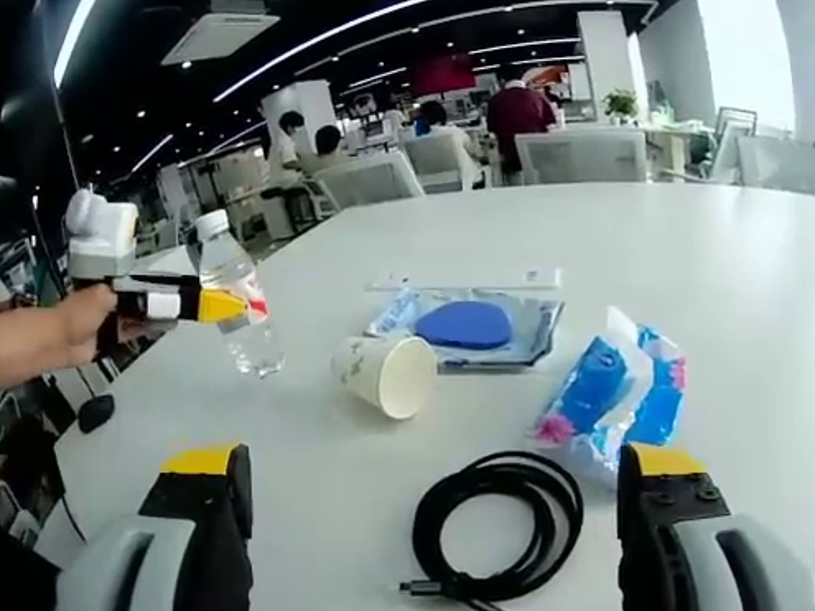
For my lab report, what is the width of the paper cup located at x=387, y=371? A rough figure will do. Say it as you would aloud. Ninety-three millimetres
